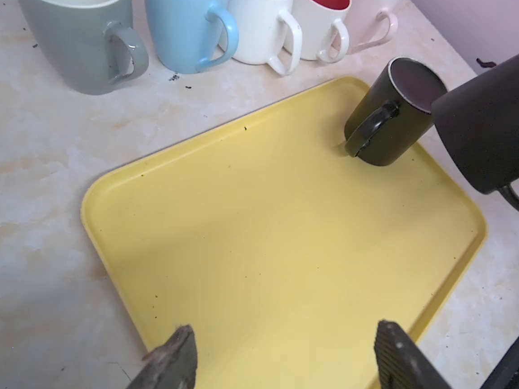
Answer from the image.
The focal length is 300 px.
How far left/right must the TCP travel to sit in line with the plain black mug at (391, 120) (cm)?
Close to 11.2 centimetres right.
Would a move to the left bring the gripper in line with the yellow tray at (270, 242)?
yes
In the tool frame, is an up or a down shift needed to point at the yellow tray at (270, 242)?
It's down.
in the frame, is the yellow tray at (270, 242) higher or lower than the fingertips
The yellow tray at (270, 242) is higher in the frame.
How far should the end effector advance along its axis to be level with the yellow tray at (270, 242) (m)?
Still 0.166 metres.
